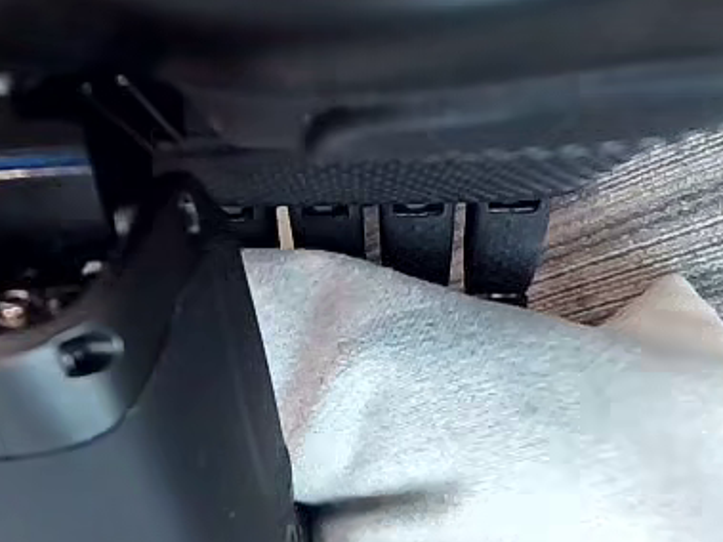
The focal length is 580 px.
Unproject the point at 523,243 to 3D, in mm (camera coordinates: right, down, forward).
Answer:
(29, -5, 106)

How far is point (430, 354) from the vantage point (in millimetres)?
89

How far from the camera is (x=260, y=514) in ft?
0.226

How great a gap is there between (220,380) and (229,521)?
0.65 inches

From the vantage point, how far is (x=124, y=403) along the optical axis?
4.7 cm

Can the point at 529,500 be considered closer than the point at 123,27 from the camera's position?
No

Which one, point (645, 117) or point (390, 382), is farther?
point (390, 382)

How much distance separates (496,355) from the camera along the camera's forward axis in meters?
0.091

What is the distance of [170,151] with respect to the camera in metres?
0.065

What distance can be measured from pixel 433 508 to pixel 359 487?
0.012 meters

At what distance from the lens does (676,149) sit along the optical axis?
35.5 cm

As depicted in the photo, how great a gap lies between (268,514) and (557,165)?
2.29 inches

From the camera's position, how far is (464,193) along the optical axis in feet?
0.278

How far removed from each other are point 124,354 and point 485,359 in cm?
5.9

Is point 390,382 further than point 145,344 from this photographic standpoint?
Yes

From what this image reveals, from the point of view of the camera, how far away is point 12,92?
0.165 feet

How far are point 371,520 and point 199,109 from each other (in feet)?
0.220

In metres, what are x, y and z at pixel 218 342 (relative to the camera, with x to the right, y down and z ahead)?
(-0.015, 0.008, 0.061)

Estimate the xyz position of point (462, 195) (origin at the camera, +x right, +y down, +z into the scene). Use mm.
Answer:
(15, -10, 85)

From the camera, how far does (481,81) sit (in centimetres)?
5.1

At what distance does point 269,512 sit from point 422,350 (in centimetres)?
3.4
